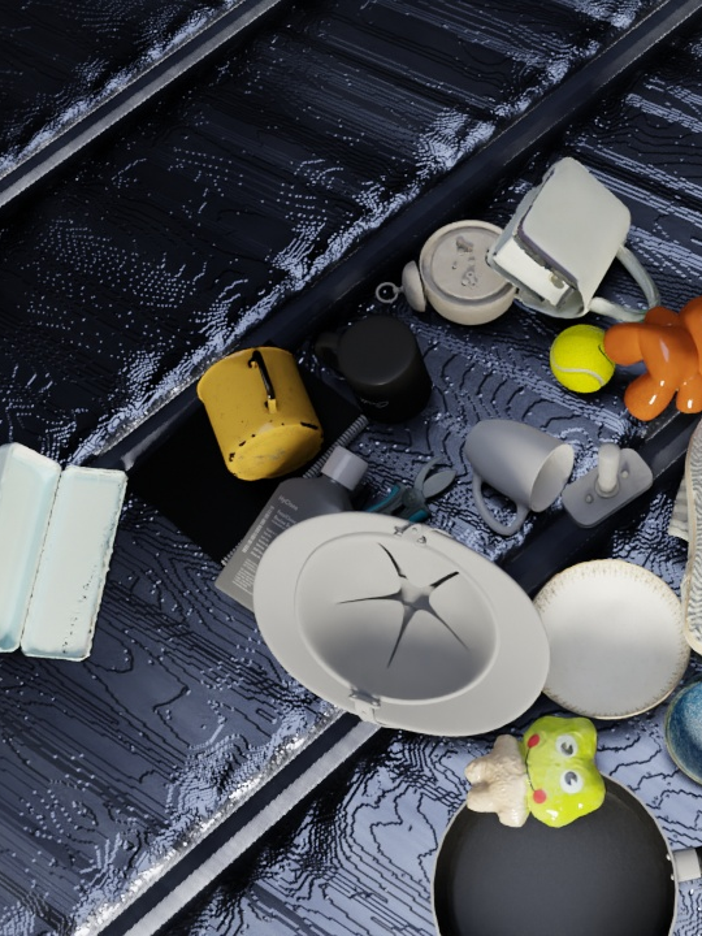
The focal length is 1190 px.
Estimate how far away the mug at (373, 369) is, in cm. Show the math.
Edge pixels: (348, 324), (420, 411)
Actual size ≈ 11.2 cm
Apparent size = √((420 − 348)² + (411 − 324)²) = 113 px
Depth = focal length × actual size / apparent size = 1190 × 11.2 / 113 = 117.9 cm
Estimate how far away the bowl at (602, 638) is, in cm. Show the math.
Edge pixels: (611, 558), (611, 719)
Actual size ≈ 14.3 cm
Apparent size = 719 − 558 = 161 px
Depth = focal length × actual size / apparent size = 1190 × 14.3 / 161 = 105.7 cm
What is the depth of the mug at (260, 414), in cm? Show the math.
Edge pixels: (235, 352), (284, 476)
Actual size ≈ 12.8 cm
Apparent size = √((284 − 235)² + (476 − 352)²) = 133 px
Depth = focal length × actual size / apparent size = 1190 × 12.8 / 133 = 114.5 cm
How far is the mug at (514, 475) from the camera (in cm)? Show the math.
Edge pixels: (509, 419), (509, 536)
Actual size ≈ 11.2 cm
Apparent size = 536 − 419 = 117 px
Depth = focal length × actual size / apparent size = 1190 × 11.2 / 117 = 113.9 cm
